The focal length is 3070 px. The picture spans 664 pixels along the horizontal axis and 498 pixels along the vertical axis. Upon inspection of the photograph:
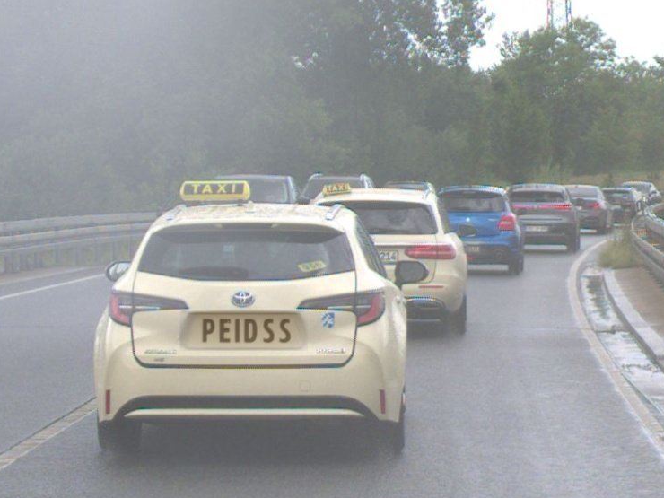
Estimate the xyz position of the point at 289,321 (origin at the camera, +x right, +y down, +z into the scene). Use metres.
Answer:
(-0.23, 0.39, 16.52)

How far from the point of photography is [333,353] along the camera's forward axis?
16.6 metres

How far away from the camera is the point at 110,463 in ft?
55.7

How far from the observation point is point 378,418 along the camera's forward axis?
16.6m

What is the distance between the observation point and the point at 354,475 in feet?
54.6

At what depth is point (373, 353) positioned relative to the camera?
653 inches

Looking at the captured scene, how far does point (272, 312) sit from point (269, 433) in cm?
71

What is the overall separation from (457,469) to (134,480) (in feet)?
5.96

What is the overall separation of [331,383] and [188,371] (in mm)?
774

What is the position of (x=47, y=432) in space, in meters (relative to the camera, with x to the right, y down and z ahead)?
(-1.78, 1.14, 19.29)

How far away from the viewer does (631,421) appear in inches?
800

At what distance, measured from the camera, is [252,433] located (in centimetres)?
1672

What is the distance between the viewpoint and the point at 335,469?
671 inches

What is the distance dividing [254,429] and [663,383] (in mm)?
7963

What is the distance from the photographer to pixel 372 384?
1654cm

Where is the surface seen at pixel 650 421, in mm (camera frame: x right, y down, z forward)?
(2109, 1131, 20332)
